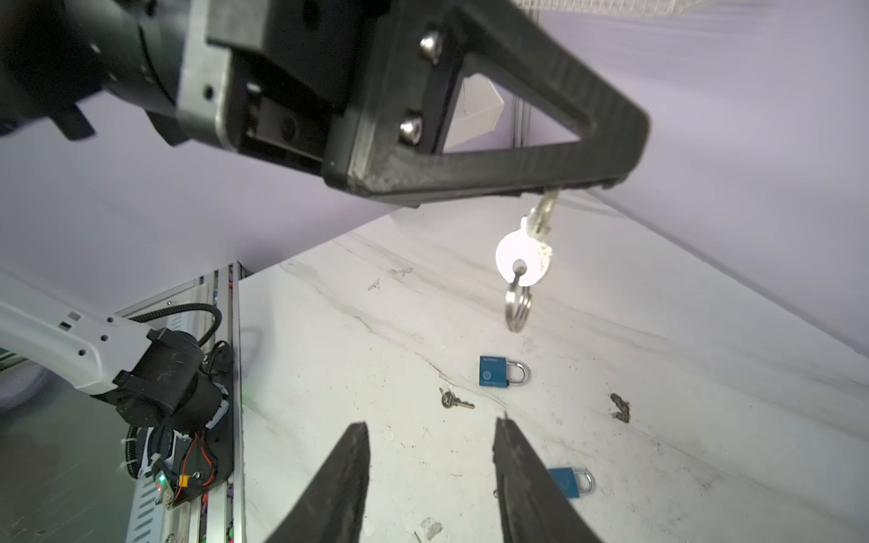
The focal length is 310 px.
(1) Question for the scene: gripper goes 5 cm ahead in its facing direction — is the key located at <523, 253> still beyond it? Reply YES or NO.
Solution: NO.
(2) Question for the scene: gripper goes 10 cm ahead in its facing direction — is the small blue padlock located at <493, 364> still beyond it? Reply YES or NO.
Solution: YES.
(3) The gripper needs to line up with the small blue padlock located at <493, 364>; what side-to-side move does that take? Reply in plain English.
Solution: 8.9 cm to the right or so.
(4) The key located at <523, 253> sideways from the fingers: how far? Reply in plain English.
Solution: Best guess: 3.1 cm to the right.
(5) As seen by the hand camera, should the hand move up or down to line up on the key located at <523, 253>? Reply in plain English.
Solution: It's up.
